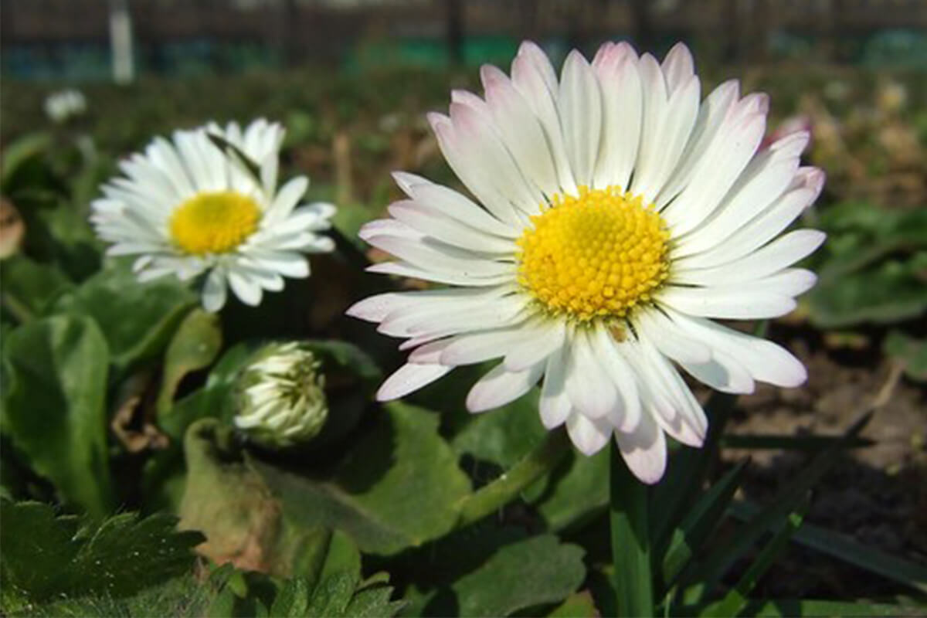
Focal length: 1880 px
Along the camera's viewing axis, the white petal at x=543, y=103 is 0.10 m out.
